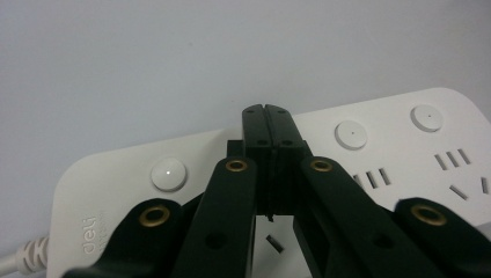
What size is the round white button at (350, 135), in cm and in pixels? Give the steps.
True span ≈ 1.4 cm
Edges: (344, 121), (357, 148)
Apparent span = √((357 - 344)² + (148 - 121)²) = 30 px
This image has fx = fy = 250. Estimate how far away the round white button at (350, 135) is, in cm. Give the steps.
Depth = focal length · true span / apparent span = 250 · 1.4 / 30 = 11.7 cm
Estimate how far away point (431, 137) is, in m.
0.123
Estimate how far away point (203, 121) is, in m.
0.156
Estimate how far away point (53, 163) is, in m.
0.140
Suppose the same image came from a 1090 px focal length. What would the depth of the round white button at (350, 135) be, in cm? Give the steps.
Depth = focal length · true span / apparent span = 1090 · 1.4 / 30 = 50.9 cm
